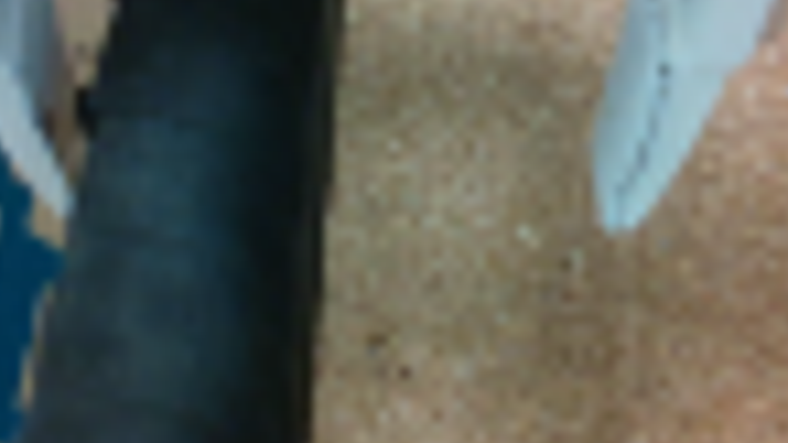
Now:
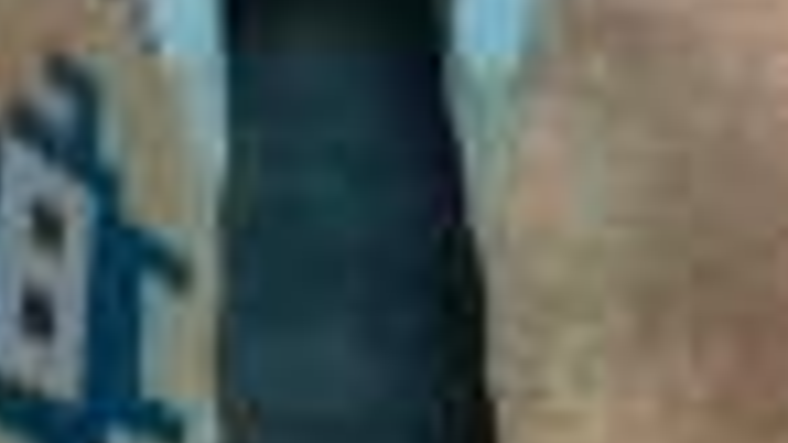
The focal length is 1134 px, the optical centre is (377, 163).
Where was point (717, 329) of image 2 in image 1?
out of view
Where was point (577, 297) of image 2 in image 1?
out of view
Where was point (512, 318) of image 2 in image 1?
out of view
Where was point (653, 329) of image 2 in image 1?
out of view
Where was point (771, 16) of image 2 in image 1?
out of view
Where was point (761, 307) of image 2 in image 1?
out of view
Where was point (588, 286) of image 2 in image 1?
out of view
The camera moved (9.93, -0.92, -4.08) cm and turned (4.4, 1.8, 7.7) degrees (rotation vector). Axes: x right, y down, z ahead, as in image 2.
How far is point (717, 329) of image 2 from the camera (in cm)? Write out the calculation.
Same point in image 1: out of view, so can't triangulate
Estimated depth ~ 26.3 cm
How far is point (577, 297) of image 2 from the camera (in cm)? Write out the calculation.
Same point in image 1: out of view, so can't triangulate
Estimated depth ~ 28.1 cm
